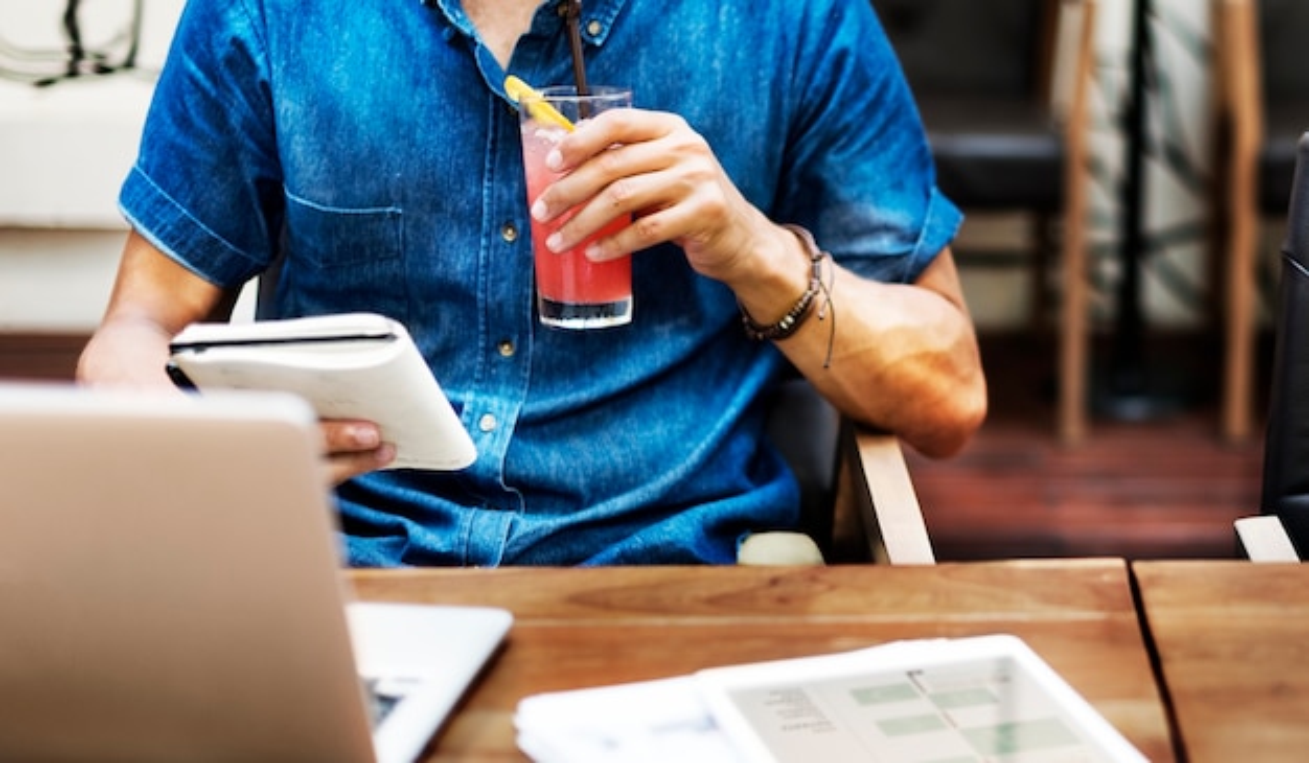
Input: Find the depth of the leather bracelet near column 799, row 304. (in m) Answer in a sentence.
Output: It's about 1.52 metres away.
Input: Estimate the camera's range to the surface at column 659, row 511. (in m) Tell me briefly.
Output: Approximately 1.59 metres.
Input: How far away from the viewer does the surface at column 615, row 57 sit, in m? Answer in a sentence.
Output: The camera is 1.58 metres from the surface at column 615, row 57.
Input: How far back from the lens is the surface at column 318, row 381, in m? Answer in a sentence.
Output: It's about 1.25 metres away.
Input: I need the actual distance from the leather bracelet near column 799, row 304 to the surface at column 615, row 57, not the on-screen one. (in m) Tell me briefly.
Output: 0.20 metres
Input: From where this photo was taken, how far away is the surface at column 596, row 9, in m? Tell me briefly.
Output: Estimated at 1.57 metres.
